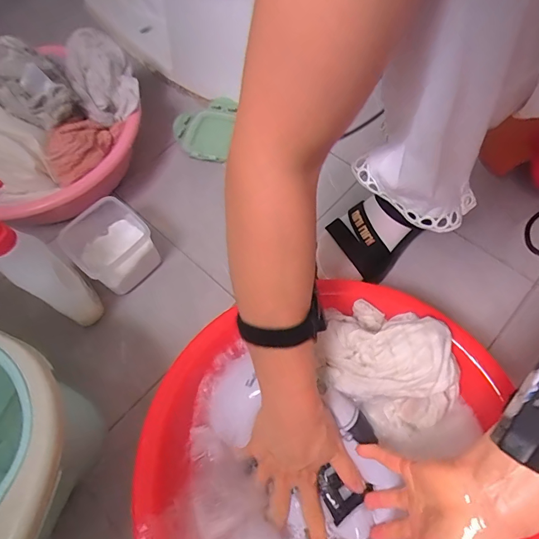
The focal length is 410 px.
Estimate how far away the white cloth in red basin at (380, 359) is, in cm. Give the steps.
Opposite edges: (325, 366), (458, 367)
Physical span ≈ 14.3 cm
Apparent span = √((458 − 325)² + (367 − 366)²) = 133 px
Distance from the camera = focal length × physical span ÷ apparent span = 410 × 14.3 ÷ 133 = 44.1 cm
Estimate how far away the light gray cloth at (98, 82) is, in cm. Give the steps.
Opposite edges: (79, 28), (122, 121)
Physical span ≈ 15.5 cm
Apparent span = √((122 − 79)² + (121 − 28)²) = 102 px
Distance from the camera = focal length × physical span ÷ apparent span = 410 × 15.5 ÷ 102 = 62.3 cm
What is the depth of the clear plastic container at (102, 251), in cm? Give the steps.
Opposite edges: (82, 212), (145, 279)
Physical span ≈ 13.2 cm
Apparent span = √((145 − 82)² + (279 − 212)²) = 92 px
Distance from the camera = focal length × physical span ÷ apparent span = 410 × 13.2 ÷ 92 = 58.8 cm
